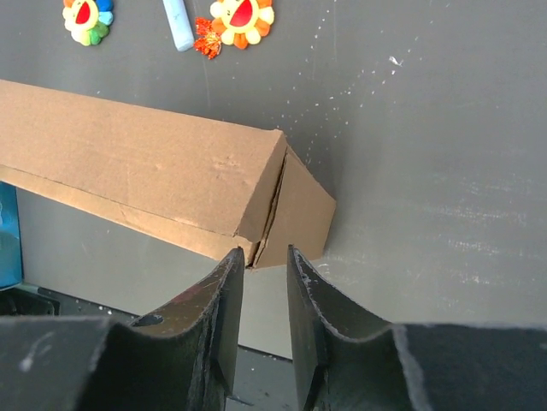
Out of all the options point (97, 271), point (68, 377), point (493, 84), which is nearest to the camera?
point (68, 377)

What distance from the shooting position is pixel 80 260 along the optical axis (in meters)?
0.47

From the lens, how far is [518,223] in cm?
28.1

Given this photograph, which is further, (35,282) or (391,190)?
(35,282)

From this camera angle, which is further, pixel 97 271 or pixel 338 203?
pixel 97 271

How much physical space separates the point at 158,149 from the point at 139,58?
1.008 feet

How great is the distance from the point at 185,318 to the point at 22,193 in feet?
1.85

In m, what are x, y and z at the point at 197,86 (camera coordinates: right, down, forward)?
(-0.089, -0.142, 0.387)

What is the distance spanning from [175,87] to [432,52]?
10.93 inches

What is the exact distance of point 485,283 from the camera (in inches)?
11.47

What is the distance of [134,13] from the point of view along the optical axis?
415 mm

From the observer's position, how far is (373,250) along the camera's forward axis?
32.4cm

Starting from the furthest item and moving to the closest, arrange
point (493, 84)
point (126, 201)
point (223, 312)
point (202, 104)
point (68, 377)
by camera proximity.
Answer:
point (202, 104) → point (493, 84) → point (126, 201) → point (223, 312) → point (68, 377)

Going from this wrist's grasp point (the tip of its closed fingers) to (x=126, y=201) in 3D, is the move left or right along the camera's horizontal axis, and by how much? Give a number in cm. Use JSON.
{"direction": "left", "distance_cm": 6.8}

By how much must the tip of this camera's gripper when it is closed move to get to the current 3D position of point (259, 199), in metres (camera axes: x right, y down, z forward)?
(-0.003, -0.024, 0.006)

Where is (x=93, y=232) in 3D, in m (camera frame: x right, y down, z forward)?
(-0.245, 0.033, 0.454)

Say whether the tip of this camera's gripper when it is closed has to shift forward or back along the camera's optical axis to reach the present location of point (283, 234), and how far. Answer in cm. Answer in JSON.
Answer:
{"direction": "forward", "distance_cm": 4.6}

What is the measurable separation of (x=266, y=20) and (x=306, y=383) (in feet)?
1.16

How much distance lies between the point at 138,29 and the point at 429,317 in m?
0.46

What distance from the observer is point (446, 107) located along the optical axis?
297 mm

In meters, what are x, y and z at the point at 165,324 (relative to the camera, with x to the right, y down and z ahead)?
(-0.023, 0.024, 0.070)

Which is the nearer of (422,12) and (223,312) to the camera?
(223,312)

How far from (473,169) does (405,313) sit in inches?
5.71

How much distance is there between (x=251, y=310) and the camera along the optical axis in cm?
37.4

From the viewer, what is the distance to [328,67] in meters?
0.33

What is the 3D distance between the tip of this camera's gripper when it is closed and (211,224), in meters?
0.03

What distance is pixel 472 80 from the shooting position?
0.948 ft
